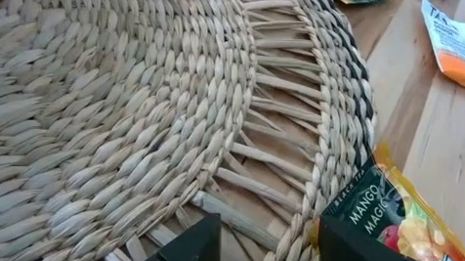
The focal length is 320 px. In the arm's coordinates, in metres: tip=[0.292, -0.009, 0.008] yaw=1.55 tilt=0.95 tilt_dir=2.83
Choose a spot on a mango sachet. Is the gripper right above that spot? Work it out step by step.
Mango sachet: pixel (406, 228)
Spot straight below the gripper: (270, 236)
Gap right in the picture ≈ 0.065 m
Gap up in the picture ≈ 0.011 m
Picture right, in the arm's axes = (cos(yaw), sin(yaw)) = (cos(1.55), sin(1.55)) = (0.021, 1.000)
Picture up, in the arm's axes = (-sin(yaw), cos(yaw)) = (-1.000, 0.021)
Move = gap right × picture right + gap up × picture up = 0.065 × (0.021, 1.000) + 0.011 × (-1.000, 0.021) = (-0.010, 0.065) m
Goal = tip + move = (0.292, -0.009) + (-0.010, 0.065) = (0.282, 0.056) m
Length of the move = √((-0.010)² + 0.065²) = 0.066 m
Lined up (within 0.02 m)? 0.066 ≥ 0.02, so no
